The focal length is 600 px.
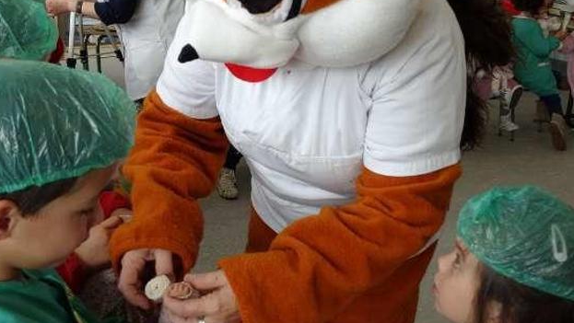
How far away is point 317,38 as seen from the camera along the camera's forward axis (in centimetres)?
76

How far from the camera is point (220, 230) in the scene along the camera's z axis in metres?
2.64

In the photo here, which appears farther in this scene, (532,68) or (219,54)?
(532,68)

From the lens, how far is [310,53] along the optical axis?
0.80 meters

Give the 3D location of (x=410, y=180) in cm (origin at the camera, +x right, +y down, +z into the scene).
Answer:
(17, 3, 82)

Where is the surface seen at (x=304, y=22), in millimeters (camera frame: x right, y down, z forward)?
(22, -174, 754)

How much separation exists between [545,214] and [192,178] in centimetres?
57

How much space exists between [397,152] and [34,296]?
1.64ft

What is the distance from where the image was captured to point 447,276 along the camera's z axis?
108 centimetres

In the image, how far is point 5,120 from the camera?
0.67 meters

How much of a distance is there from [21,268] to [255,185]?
18.9 inches

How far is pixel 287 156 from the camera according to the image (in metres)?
0.93

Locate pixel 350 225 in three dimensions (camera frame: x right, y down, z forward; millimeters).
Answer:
(88, 89, 826)

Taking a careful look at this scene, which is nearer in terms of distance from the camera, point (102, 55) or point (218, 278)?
point (218, 278)

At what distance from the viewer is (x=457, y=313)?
3.46ft

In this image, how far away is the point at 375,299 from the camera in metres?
0.98

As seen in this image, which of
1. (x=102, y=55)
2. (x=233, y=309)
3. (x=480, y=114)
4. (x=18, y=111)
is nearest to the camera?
(x=18, y=111)

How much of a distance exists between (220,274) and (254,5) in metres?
0.35

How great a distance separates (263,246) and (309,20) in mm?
554

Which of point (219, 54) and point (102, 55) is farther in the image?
point (102, 55)

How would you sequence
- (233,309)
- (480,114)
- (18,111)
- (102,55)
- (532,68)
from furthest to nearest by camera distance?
(102,55) → (532,68) → (480,114) → (233,309) → (18,111)

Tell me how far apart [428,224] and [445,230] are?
191 cm

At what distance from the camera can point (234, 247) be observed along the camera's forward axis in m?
2.49
